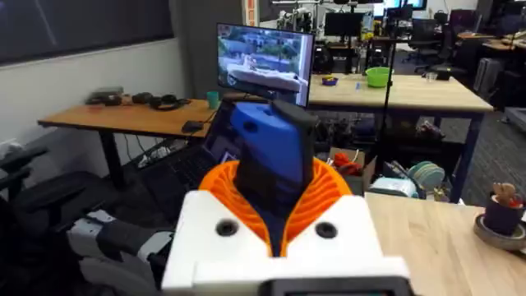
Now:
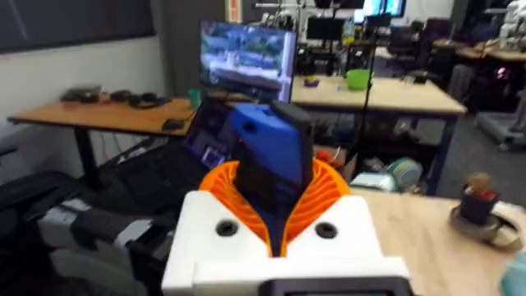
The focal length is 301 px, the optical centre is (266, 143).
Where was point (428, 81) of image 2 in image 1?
[451, 78]
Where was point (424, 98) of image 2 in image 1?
[447, 95]
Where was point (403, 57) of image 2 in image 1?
[425, 51]
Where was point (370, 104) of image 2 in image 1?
[390, 102]
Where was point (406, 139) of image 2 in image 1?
[429, 137]
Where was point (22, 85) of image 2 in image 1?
[50, 90]
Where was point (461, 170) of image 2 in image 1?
[489, 168]
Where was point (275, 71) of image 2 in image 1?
[292, 73]
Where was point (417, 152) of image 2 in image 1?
[440, 151]
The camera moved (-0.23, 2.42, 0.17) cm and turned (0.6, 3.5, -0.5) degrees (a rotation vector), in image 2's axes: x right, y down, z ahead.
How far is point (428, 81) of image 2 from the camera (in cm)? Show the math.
In image 1: (451, 78)
Lens distortion: small
Corrected for the turn = (451, 78) rotated by (-0.6, -3.5, 0.5) degrees = (427, 85)
Disparity in y = 85 − 81 = 4 px, too small to triangulate
Estimated depth ≈ 276.2 cm
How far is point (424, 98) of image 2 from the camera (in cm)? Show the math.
In image 1: (447, 95)
Lens distortion: small
Corrected for the turn = (447, 95) rotated by (-0.6, -3.5, 0.5) degrees = (423, 101)
Disparity in y = 101 − 98 = 3 px, too small to triangulate
Estimated depth ≈ 221.5 cm
